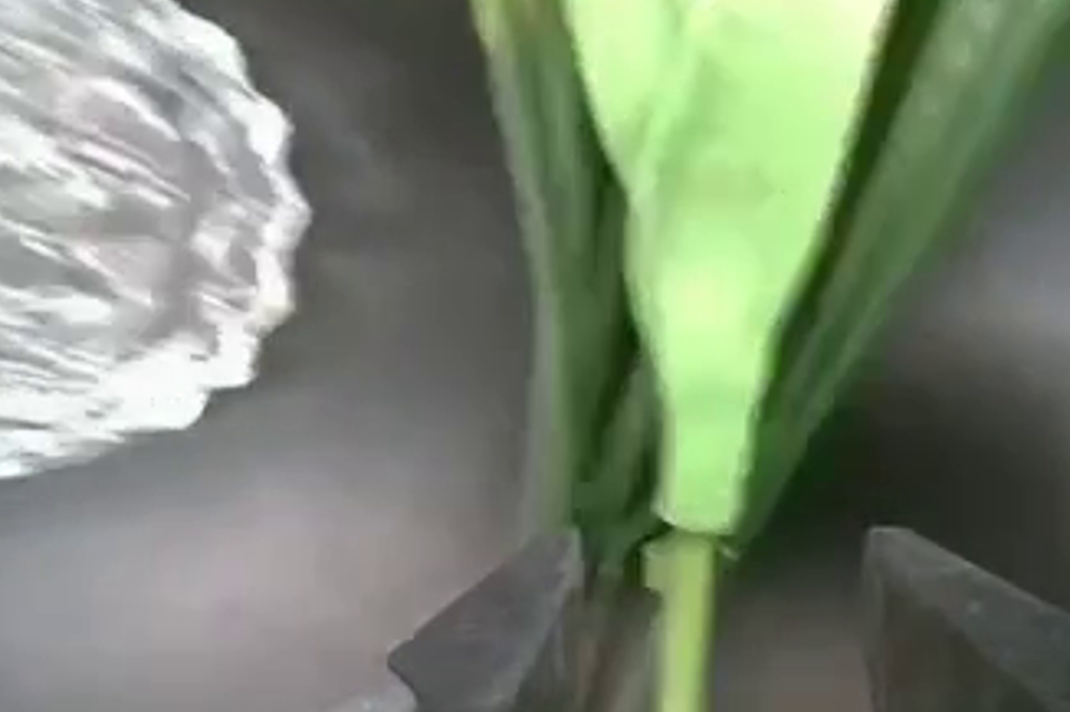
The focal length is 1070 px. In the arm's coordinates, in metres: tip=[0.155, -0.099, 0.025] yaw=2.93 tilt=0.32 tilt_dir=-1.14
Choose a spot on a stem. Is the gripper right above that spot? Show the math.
Stem: at (684, 556)
Going straight down, the gripper lands at: (759, 533)
Error right in the image ≈ -0.010 m
Error up in the image ≈ -0.005 m
Image right, in the arm's axes = (cos(yaw), sin(yaw)) = (cos(2.93), sin(2.93)) = (-0.978, 0.210)
Image up, in the arm's axes = (-sin(yaw), cos(yaw)) = (-0.210, -0.978)
Move = error right × image right + error up × image up = -0.010 × (-0.978, 0.210) + (-0.005) × (-0.210, -0.978) = (0.011, 0.003) m
Goal = tip + move = (0.155, -0.099) + (0.011, 0.003) = (0.166, -0.096) m
Distance to move = √(0.011² + 0.003²) = 0.011 m
Lined up (within 0.02 m)? 0.011 < 0.02, so yes
